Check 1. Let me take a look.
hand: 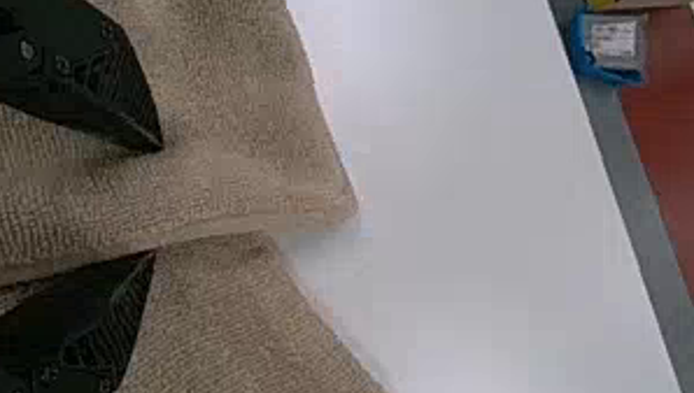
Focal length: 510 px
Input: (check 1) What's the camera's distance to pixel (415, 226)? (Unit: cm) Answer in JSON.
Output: {"value_cm": 26.2}
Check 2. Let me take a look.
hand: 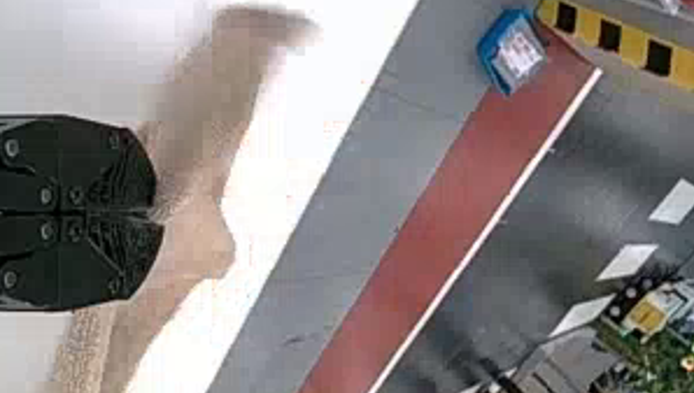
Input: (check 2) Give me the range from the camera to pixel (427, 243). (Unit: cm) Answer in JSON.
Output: {"value_cm": 266.2}
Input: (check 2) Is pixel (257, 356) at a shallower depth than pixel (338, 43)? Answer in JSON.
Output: {"value": false}
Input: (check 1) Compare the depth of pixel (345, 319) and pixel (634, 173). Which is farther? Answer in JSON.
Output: {"value": "pixel (634, 173)"}
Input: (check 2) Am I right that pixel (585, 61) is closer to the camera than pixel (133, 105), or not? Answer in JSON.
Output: {"value": false}
